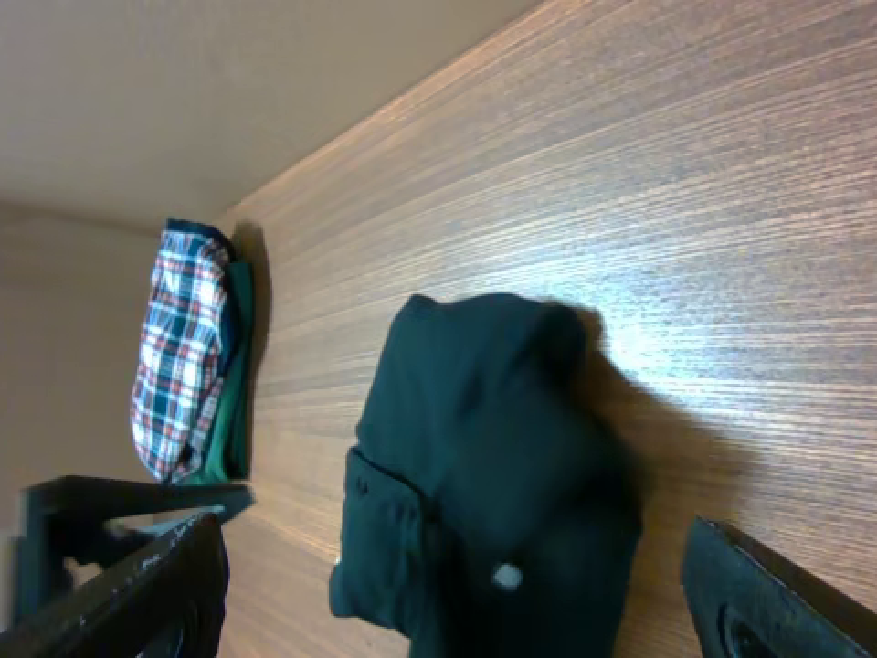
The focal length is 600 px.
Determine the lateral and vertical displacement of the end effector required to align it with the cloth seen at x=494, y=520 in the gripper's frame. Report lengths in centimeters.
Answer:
right 1.0 cm, down 11.6 cm
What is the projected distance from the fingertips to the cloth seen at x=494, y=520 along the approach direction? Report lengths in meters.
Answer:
approximately 0.133 m
